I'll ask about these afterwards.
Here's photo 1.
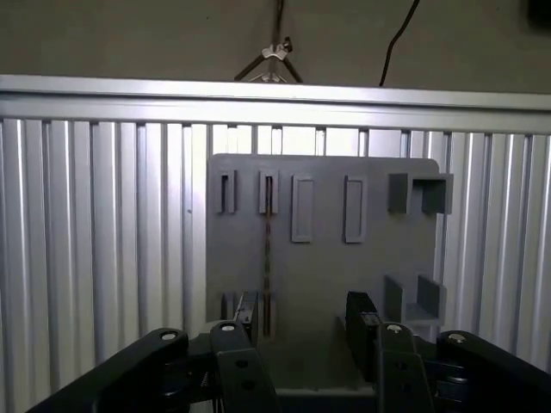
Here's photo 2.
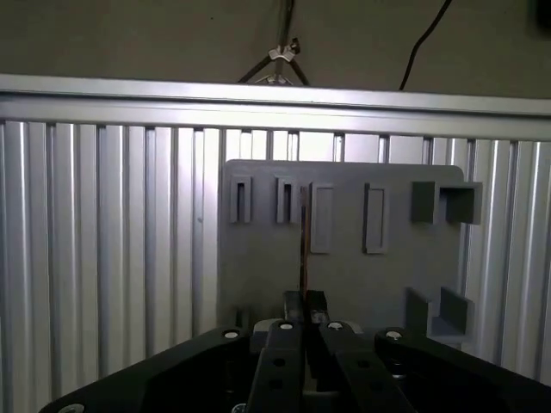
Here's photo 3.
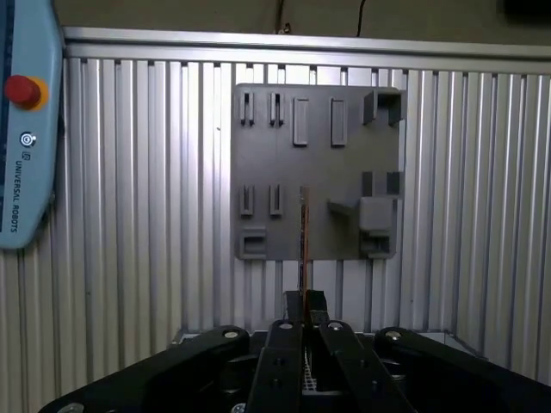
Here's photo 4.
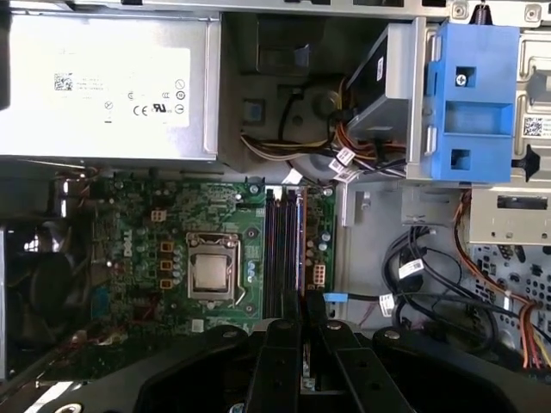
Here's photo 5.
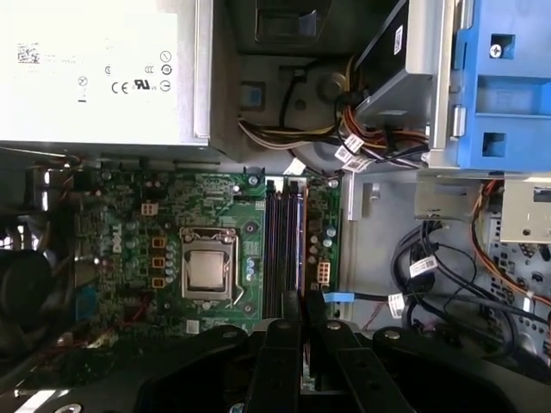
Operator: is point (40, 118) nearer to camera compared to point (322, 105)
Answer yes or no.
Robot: Yes
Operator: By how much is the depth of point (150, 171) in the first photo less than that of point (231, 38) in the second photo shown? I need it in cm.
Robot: 72cm
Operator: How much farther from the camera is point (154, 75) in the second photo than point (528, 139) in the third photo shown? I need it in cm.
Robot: 57cm
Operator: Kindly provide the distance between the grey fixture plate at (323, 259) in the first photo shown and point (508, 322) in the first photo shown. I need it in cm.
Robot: 20cm
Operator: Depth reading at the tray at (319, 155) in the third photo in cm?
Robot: 42cm
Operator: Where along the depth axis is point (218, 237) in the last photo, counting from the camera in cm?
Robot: 31cm
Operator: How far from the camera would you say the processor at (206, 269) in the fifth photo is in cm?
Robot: 31cm
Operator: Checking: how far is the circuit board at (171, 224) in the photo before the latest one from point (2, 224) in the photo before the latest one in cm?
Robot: 15cm
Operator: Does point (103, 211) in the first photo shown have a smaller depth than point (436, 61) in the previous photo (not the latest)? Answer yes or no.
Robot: No
